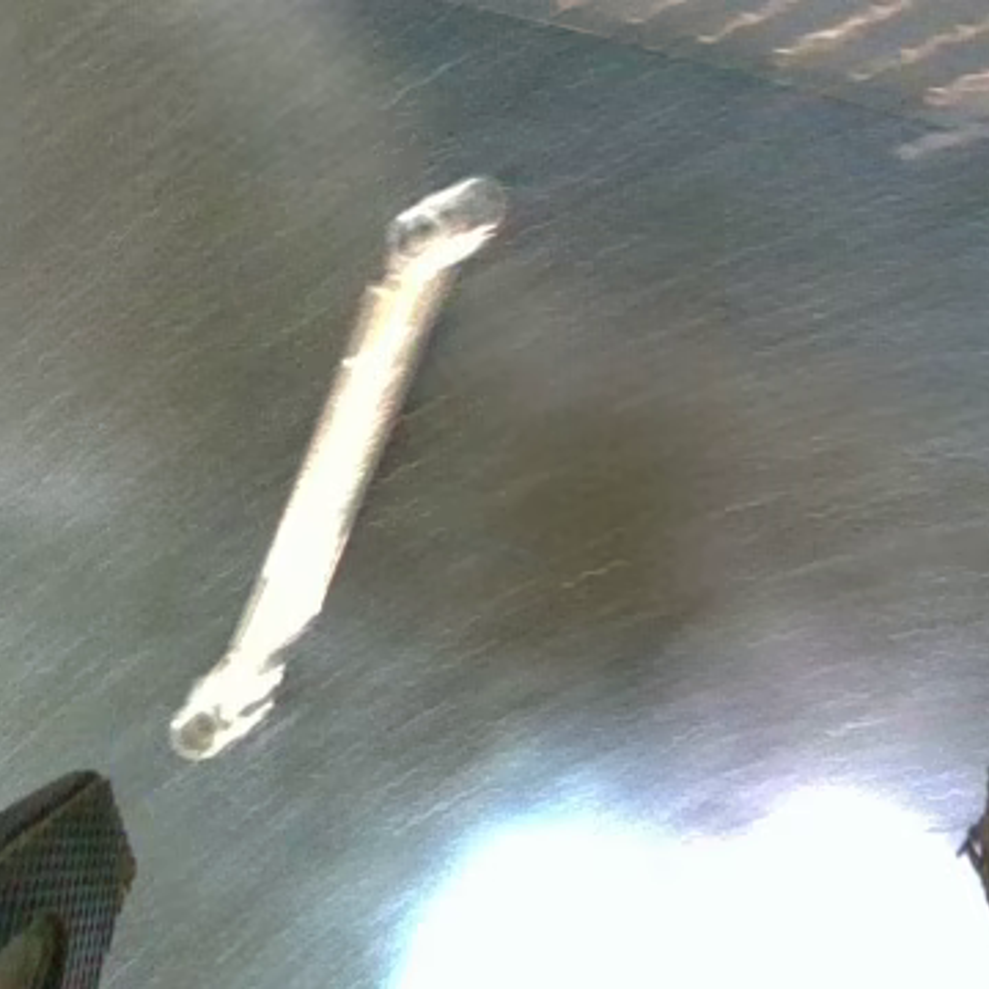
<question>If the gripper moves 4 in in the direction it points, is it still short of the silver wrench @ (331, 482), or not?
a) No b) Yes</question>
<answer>b</answer>
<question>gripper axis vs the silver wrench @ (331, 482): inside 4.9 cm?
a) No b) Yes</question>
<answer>a</answer>
